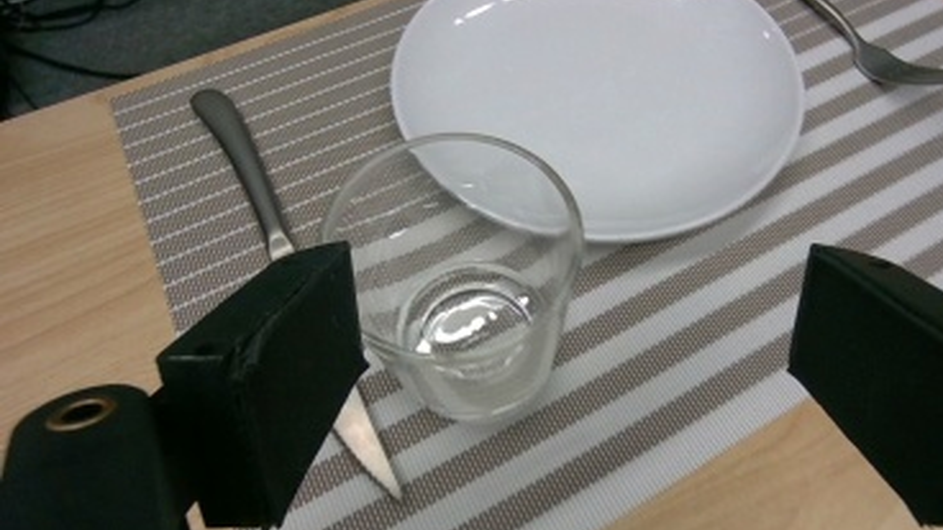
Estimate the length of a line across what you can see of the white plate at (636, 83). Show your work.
Real size ≈ 19.2 cm
Edge pixels: (395, 113), (800, 113)
Size in the image = 800 - 395 = 405 px
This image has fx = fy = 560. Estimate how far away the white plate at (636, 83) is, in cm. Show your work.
Distance = focal length · real size / size in the image = 560 · 19.2 / 405 = 26.5 cm
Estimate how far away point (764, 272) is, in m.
0.24
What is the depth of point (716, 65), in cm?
28.8
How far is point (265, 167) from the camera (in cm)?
26.7
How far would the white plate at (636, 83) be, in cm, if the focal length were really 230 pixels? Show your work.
Distance = focal length · real size / size in the image = 230 · 19.2 / 405 = 10.9 cm
